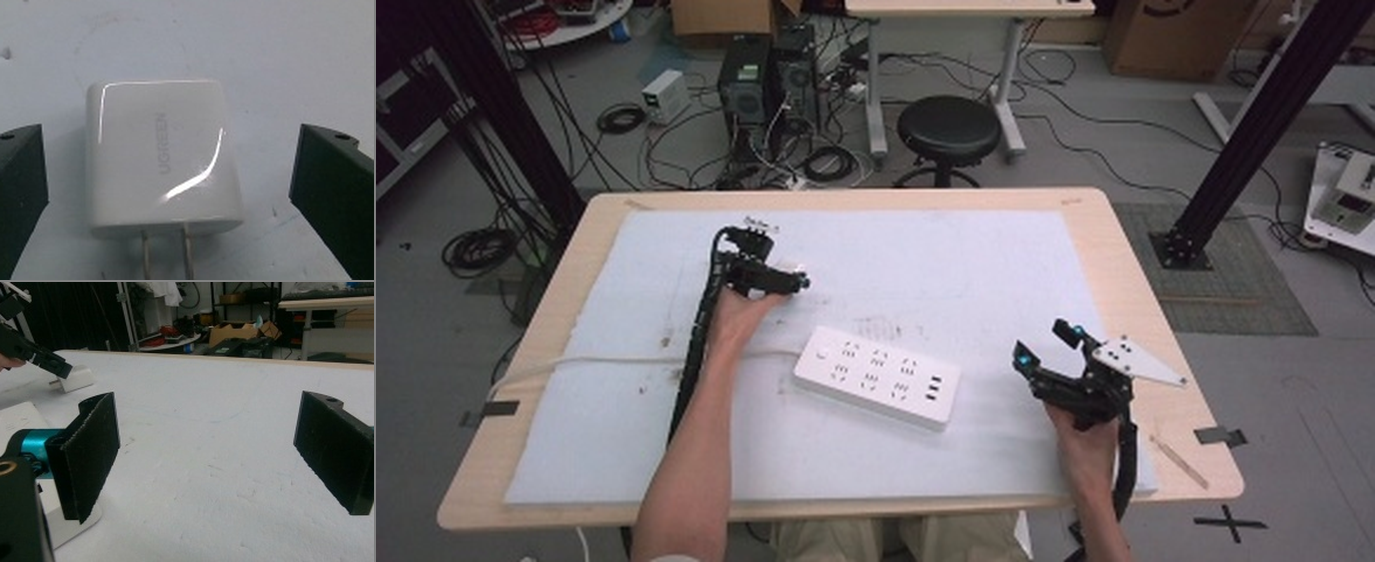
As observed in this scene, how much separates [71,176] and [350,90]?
12.4cm

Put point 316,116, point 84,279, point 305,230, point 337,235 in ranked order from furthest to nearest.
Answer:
point 316,116 > point 305,230 > point 84,279 > point 337,235

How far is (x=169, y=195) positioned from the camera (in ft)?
0.33

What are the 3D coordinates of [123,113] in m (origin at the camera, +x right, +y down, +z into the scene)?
(-0.020, -0.008, 0.109)

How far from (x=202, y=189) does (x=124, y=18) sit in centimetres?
9.8

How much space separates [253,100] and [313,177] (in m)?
0.06

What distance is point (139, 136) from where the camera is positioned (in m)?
0.11

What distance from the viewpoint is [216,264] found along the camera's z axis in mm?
122

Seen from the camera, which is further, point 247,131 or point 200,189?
point 247,131

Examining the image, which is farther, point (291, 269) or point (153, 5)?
point (153, 5)

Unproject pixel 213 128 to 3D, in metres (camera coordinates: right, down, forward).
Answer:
(0.008, -0.004, 0.112)

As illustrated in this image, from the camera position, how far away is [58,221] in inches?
4.67

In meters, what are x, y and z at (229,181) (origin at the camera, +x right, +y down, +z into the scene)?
(0.012, 0.012, 0.105)

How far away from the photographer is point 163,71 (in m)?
0.15

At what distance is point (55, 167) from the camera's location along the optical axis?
126 millimetres

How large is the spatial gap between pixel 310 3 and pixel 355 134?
71 mm

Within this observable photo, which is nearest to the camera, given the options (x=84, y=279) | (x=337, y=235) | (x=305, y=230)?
(x=337, y=235)

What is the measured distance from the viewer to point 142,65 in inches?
5.97

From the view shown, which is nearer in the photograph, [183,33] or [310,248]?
[310,248]

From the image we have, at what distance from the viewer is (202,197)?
10.1cm

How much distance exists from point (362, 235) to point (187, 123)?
0.179 feet

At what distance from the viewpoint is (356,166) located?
82mm

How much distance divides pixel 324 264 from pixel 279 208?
0.02 meters
